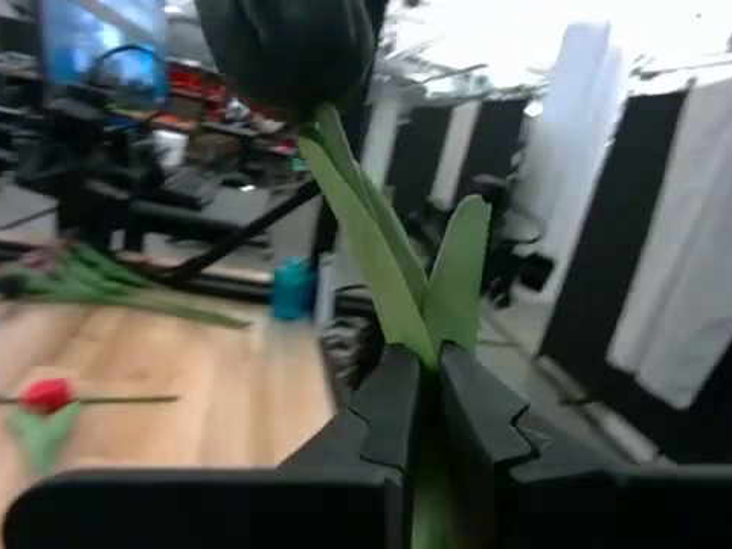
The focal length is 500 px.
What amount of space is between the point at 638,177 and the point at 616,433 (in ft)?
4.484

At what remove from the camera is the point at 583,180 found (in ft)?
13.649

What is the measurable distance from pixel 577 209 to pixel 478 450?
4.543 m

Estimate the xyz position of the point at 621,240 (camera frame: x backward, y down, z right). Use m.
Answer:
(-2.634, -0.185, 1.382)

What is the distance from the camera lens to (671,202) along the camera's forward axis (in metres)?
2.208

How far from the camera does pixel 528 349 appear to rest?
143.39 inches

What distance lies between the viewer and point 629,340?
7.709 feet

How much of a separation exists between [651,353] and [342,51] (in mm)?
2408

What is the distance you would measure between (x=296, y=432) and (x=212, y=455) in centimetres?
9.5

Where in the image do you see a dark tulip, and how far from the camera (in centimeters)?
(284,55), 13.0 centimeters

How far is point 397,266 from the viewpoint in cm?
11.1

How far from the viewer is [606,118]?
4.035 metres

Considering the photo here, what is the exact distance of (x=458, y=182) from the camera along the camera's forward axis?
4.789 metres

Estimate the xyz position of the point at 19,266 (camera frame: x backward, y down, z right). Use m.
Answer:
(-0.713, -0.012, -0.498)

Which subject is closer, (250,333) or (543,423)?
(543,423)

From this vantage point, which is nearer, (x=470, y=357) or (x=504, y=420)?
(x=504, y=420)

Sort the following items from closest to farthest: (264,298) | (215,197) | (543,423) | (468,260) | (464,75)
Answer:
(543,423) → (468,260) → (264,298) → (215,197) → (464,75)

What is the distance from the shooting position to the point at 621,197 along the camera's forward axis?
2.695 m
